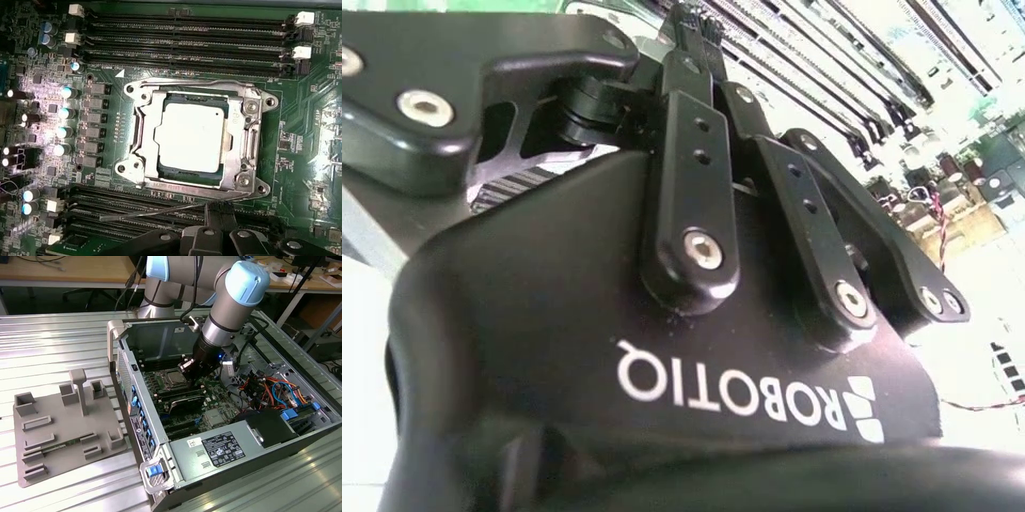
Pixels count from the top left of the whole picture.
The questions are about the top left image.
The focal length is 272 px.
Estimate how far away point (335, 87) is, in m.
0.17
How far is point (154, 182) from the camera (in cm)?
18.1
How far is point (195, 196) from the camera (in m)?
0.18
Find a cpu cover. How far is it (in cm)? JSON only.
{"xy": [249, 136], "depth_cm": 16.8}
